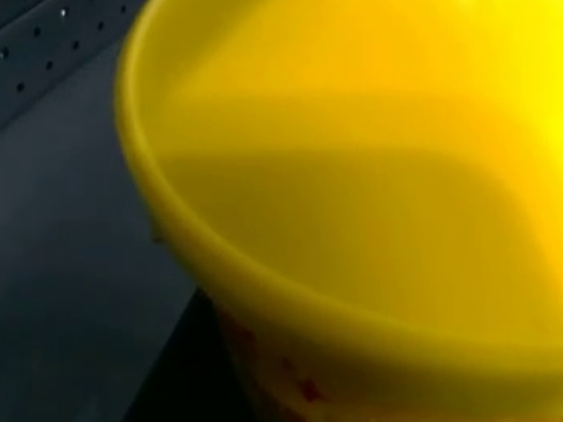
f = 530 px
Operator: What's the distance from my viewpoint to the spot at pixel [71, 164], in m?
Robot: 0.329 m
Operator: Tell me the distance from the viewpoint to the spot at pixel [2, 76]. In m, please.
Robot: 0.336 m
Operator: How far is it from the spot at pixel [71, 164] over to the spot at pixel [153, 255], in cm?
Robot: 8.7 cm
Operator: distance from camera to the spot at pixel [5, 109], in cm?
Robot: 34.5 cm
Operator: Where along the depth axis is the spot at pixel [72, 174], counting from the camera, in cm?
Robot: 32.4 cm
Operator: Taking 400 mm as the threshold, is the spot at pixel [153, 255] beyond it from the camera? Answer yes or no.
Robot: no
